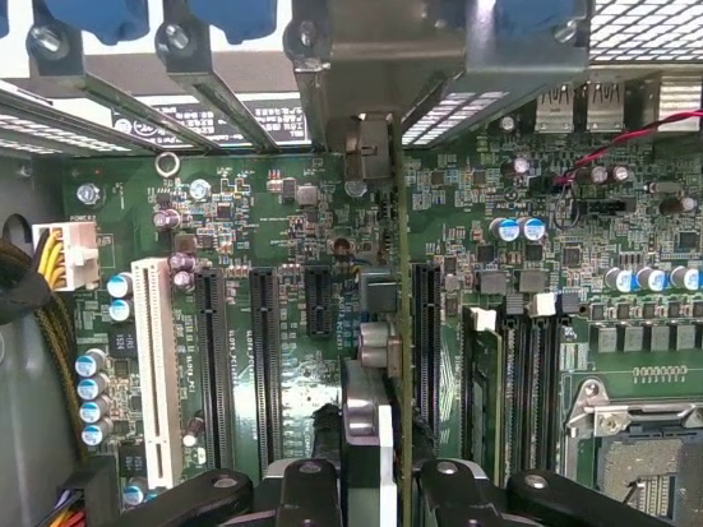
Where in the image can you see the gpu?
[374, 379]

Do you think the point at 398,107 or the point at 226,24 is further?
the point at 398,107

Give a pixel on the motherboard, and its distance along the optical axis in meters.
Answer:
(646,291), 0.198 meters

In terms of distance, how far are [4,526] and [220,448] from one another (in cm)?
7.2

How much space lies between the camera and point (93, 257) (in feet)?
0.589

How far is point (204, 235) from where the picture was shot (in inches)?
7.39

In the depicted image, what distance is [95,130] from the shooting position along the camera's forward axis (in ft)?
0.441

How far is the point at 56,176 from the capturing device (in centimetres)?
18.3

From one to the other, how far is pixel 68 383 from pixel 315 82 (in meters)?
0.161

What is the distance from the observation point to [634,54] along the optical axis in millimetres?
144

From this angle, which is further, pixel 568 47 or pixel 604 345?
pixel 604 345

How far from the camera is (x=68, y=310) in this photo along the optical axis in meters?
0.188

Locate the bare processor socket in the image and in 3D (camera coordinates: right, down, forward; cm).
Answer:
(658, 454), at (12.5, 7.8, 20.4)

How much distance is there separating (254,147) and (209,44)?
10.5cm

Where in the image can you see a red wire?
(646,130)

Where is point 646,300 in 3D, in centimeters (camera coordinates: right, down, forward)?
(11.6, 1.5, 19.8)

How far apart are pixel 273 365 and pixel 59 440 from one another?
0.086 meters

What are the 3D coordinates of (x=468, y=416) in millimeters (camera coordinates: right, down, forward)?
(46, 60, 197)

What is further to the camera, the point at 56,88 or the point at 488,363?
the point at 488,363

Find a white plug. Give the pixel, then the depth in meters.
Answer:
[65,249], 0.164 meters

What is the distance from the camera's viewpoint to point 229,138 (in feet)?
0.612

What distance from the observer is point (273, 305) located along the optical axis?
19.0 centimetres
